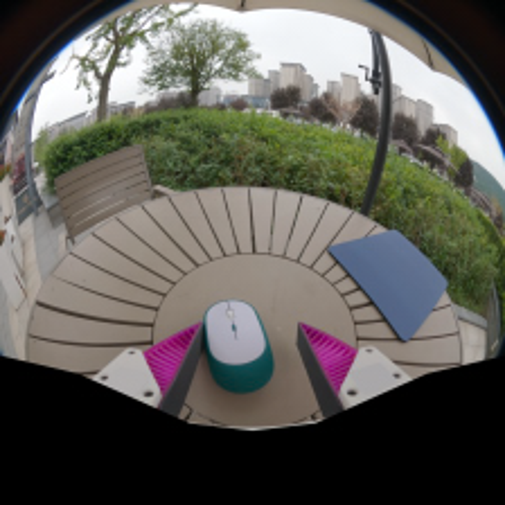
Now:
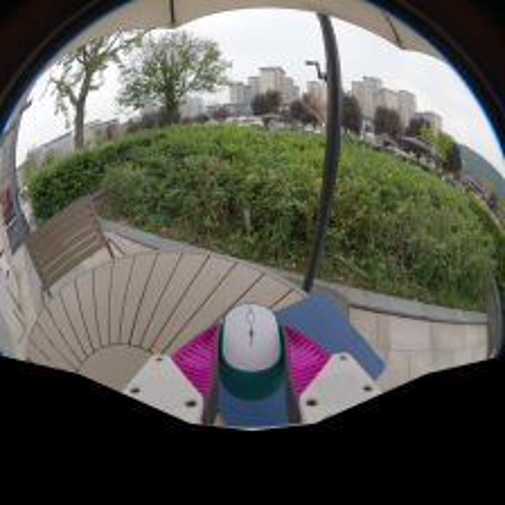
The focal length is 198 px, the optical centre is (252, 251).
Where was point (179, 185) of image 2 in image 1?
[212, 161]
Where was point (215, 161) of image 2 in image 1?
[251, 140]
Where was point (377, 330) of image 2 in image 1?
hidden
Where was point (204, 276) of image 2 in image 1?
[306, 207]
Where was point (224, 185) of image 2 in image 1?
[260, 164]
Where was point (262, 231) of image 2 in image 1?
hidden
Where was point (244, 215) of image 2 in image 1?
hidden
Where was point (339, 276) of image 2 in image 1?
hidden
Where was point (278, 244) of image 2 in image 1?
hidden
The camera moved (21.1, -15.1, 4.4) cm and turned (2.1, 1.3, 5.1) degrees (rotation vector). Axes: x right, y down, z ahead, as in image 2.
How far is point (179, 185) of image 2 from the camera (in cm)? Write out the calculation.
Match in image 1: (212, 161)
Lens distortion: too large to triangulate
Estimated depth: about 187.7 cm
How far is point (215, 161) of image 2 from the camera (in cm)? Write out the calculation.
Match in image 1: (251, 140)
Lens distortion: too large to triangulate
Estimated depth: about 165.4 cm
